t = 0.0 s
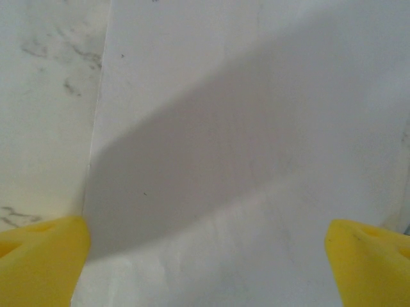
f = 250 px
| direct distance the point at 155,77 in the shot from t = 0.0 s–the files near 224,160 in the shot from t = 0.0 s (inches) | 2 |
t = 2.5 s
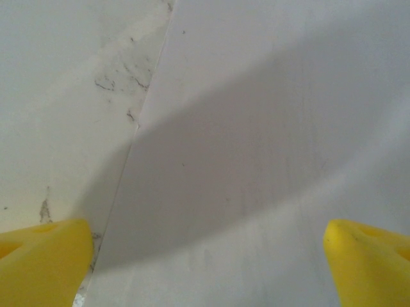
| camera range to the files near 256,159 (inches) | 5 |
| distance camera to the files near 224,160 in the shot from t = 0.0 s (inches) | 5 |
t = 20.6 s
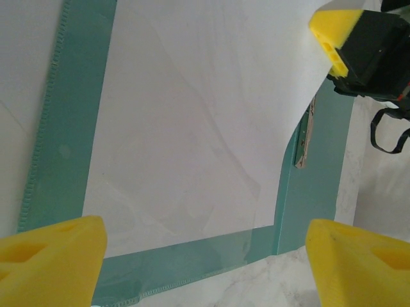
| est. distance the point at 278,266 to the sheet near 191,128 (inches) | 9 |
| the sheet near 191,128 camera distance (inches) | 7 |
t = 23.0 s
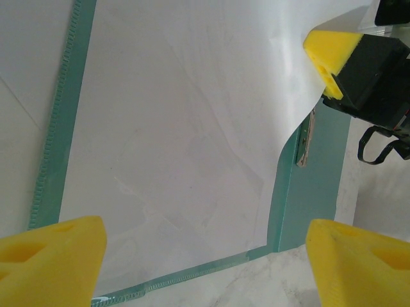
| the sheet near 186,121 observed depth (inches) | 7 |
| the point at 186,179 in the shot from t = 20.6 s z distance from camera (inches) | 7 |
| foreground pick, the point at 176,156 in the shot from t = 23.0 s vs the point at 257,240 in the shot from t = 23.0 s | point at 176,156 in the shot from t = 23.0 s |
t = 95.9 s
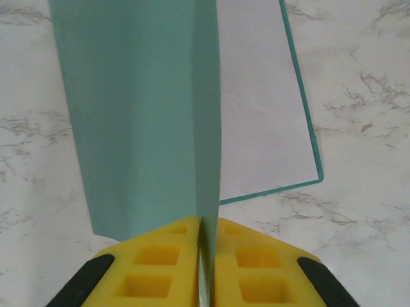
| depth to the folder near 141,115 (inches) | 10 |
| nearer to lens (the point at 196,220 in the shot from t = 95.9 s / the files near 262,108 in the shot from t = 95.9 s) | point at 196,220 in the shot from t = 95.9 s |
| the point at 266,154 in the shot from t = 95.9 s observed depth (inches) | 11 |
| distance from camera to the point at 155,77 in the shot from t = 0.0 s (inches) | 4 |
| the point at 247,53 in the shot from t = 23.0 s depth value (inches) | 8 |
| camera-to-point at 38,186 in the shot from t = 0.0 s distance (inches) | 3 |
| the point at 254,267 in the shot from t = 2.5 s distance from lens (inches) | 5 |
